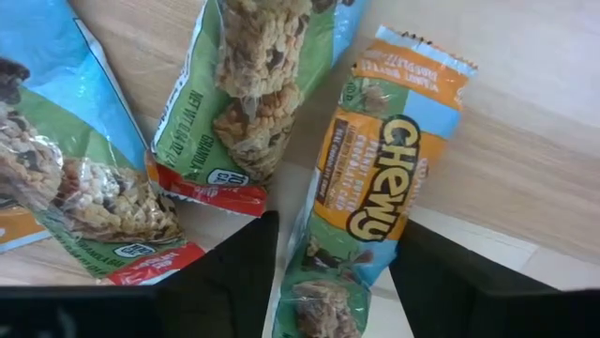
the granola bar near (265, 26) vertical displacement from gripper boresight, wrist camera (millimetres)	up 62
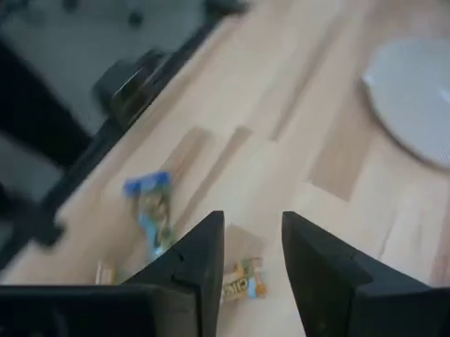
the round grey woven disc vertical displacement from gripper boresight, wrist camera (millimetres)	up 11
